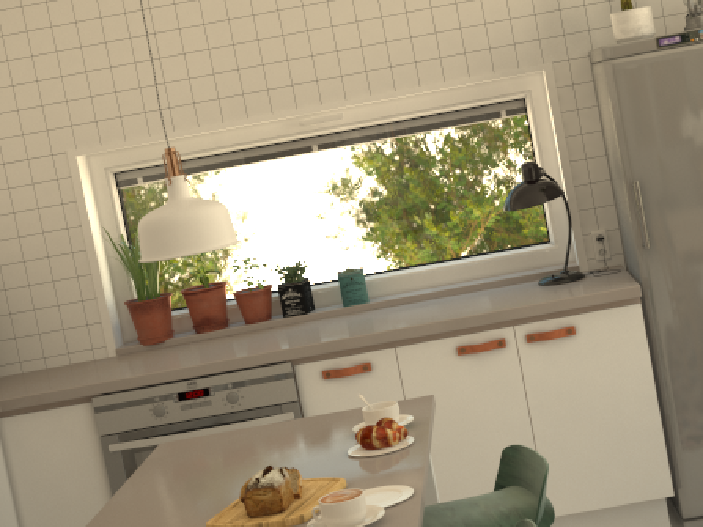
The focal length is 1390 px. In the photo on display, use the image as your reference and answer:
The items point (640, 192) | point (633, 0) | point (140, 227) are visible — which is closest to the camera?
point (140, 227)

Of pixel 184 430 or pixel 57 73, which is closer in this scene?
pixel 184 430

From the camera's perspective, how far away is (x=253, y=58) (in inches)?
211

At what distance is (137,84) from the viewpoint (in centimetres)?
541

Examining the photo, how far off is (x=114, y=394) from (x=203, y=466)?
1.39 meters

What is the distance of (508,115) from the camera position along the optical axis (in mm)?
5477

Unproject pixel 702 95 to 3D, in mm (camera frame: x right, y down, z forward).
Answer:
(1209, -580, 4719)

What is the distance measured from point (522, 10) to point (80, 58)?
5.59ft

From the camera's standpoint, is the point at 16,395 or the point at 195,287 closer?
the point at 16,395

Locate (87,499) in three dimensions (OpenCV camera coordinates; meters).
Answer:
(-0.93, 0.83, 5.03)

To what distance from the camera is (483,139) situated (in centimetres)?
550

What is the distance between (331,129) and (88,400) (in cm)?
141

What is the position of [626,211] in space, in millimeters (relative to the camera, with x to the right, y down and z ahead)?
(976, -184, 4888)

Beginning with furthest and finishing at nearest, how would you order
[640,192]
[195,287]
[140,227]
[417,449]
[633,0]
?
[195,287]
[633,0]
[640,192]
[417,449]
[140,227]

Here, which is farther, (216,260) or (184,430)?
(216,260)

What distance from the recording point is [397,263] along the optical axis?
5.58 meters

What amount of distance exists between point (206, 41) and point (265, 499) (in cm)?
277

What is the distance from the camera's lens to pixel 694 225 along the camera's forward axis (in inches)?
188

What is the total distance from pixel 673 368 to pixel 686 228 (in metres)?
0.50

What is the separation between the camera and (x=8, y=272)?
18.2 ft

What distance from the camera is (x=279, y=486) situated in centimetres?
298

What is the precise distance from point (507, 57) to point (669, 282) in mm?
1100

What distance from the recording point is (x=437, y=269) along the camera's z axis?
5.54 m
